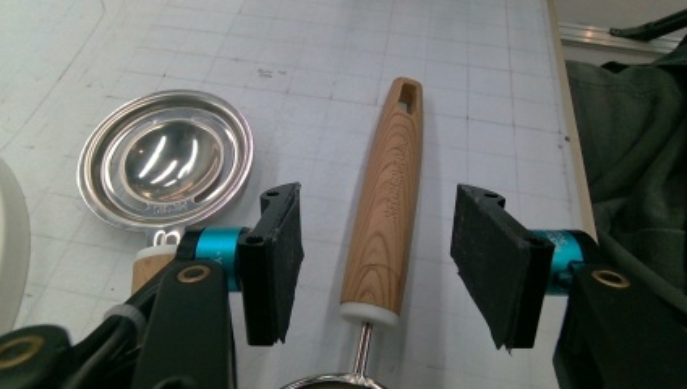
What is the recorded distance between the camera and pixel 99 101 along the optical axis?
0.604 feet

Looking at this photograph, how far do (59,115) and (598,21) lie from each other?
154.7 centimetres

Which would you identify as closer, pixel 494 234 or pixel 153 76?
pixel 494 234

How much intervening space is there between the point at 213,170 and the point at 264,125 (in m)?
0.038

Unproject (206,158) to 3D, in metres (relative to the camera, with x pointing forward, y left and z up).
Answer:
(0.158, 0.061, 0.016)

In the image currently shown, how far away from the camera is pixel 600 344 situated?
54 mm

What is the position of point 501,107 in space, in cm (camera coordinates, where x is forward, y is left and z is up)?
(18.5, -8.4, 4.5)

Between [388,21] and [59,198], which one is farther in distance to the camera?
[388,21]

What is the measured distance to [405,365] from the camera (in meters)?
0.127

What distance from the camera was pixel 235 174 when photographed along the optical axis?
153 mm

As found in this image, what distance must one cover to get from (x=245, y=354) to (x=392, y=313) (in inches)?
2.27

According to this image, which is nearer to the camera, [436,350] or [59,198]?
[436,350]

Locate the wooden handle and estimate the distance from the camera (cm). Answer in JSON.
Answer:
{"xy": [386, 200], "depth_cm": 13.2}

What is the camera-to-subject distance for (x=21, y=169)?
164 mm

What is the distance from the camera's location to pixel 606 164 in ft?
0.920

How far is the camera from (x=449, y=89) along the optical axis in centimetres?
19.1

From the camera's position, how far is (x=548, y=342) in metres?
0.131

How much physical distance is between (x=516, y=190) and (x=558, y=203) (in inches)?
0.76
